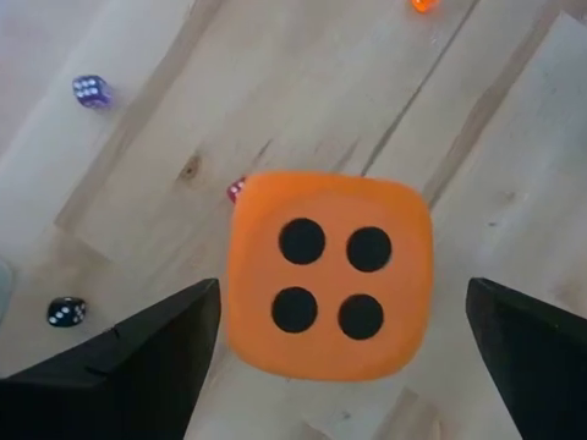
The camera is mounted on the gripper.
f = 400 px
In this photo, of pixel column 262, row 201 and pixel column 355, row 71, the one closer to the camera is pixel column 262, row 201.
The distance separating pixel column 262, row 201 and pixel column 440, row 298 is roughly 5.3 inches.
Depth-wise, of pixel column 440, row 298 and pixel column 475, row 303, the nearer is pixel column 475, row 303.
The camera's distance to pixel column 133, row 28 comes out to 8.9 inches.
Taking depth into account, pixel column 283, row 148 and pixel column 133, row 28 are 4.2 inches apart.
The camera sees pixel column 504, row 126 at a depth of 8.9 inches.
In this image, the depth of pixel column 283, row 148 is roughly 8.9 inches.
